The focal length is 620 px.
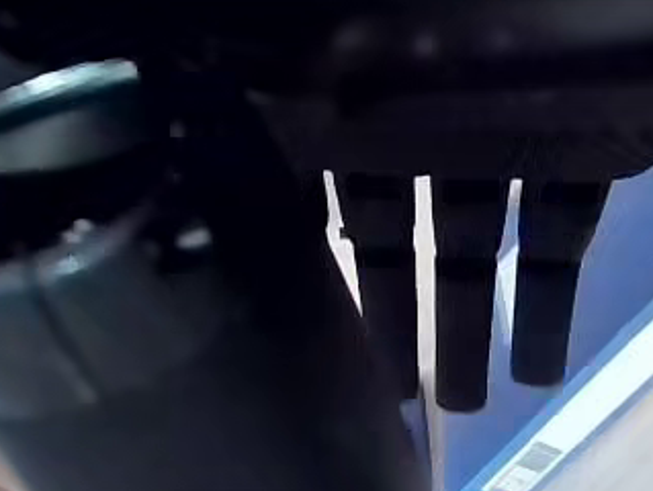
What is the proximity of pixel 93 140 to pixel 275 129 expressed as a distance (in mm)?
17

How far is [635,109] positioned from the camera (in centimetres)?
5.8

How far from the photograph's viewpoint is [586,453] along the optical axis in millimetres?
260

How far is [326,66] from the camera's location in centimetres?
5.5

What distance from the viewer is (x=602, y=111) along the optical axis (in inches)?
2.30

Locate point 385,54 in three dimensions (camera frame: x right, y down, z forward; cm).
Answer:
(0.5, -1.6, 5.3)

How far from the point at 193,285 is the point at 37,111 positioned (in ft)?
0.06

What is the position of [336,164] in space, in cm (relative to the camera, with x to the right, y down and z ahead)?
(0.1, -0.9, 7.1)

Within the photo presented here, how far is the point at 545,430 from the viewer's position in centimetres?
25.7

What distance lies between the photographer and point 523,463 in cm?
26.7

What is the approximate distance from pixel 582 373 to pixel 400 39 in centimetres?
22.8

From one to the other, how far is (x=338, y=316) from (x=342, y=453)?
1.3 centimetres

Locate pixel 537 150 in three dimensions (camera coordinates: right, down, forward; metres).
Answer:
(0.024, -0.011, 0.070)

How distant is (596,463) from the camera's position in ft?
0.82

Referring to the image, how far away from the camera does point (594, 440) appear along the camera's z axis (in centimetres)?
25.9

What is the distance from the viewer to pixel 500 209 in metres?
0.11

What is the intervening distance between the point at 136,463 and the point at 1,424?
0.035 ft

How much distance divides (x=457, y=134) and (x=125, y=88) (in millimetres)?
31
